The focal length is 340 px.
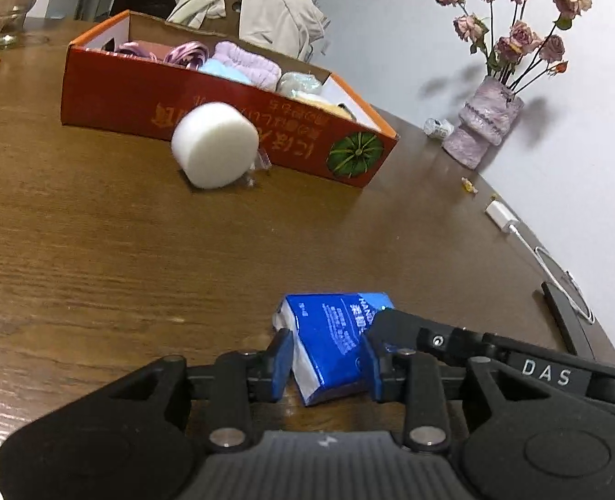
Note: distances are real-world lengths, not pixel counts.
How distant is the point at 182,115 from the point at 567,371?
305mm

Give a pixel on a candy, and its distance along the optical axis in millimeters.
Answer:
[469,186], 617 millimeters

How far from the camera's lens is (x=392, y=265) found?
29.1 centimetres

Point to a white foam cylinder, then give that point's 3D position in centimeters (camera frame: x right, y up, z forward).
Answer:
[213,143], at (-6.5, 7.3, 22.3)

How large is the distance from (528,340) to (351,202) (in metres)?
0.246

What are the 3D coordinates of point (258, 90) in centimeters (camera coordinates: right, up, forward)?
(-4.1, 13.1, 26.0)

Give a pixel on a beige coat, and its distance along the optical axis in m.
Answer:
(257, 7), 0.948 m

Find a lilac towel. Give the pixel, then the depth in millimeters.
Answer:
(248, 59), 410 millimeters

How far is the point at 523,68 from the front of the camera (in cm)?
67.4

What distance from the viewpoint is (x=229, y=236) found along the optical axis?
0.740ft

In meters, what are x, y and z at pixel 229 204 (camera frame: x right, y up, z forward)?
(-0.059, 0.034, 0.250)

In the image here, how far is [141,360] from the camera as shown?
13.8 centimetres

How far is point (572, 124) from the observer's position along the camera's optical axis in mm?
596

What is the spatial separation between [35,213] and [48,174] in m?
0.041

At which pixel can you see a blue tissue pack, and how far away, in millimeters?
(330,341), 159 millimeters

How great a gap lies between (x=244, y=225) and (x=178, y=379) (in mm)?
163

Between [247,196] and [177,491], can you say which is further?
[247,196]

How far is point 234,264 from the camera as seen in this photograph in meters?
0.209

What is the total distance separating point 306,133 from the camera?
0.306m

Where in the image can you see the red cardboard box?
(115,98)

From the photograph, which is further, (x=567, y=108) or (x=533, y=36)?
(x=567, y=108)

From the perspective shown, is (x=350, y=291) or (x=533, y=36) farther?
(x=533, y=36)

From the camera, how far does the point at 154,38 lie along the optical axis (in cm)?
37.2
